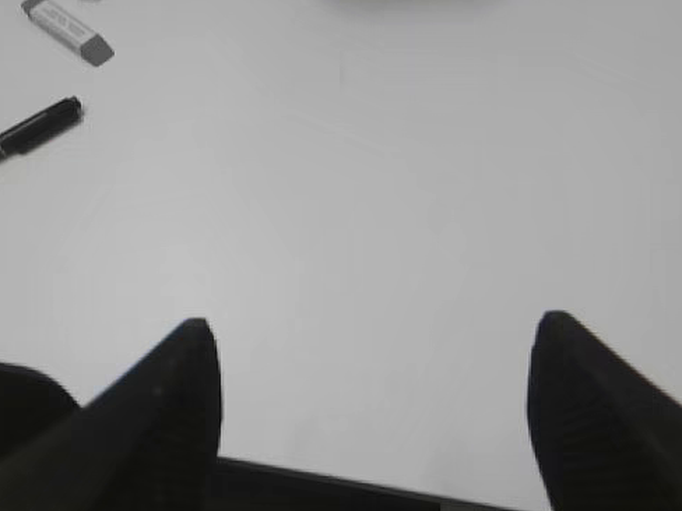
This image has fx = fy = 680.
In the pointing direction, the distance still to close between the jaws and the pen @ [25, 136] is 0.273 meters.
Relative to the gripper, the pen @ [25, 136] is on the left.
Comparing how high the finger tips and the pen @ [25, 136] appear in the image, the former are lower.
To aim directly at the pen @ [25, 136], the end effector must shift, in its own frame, down.
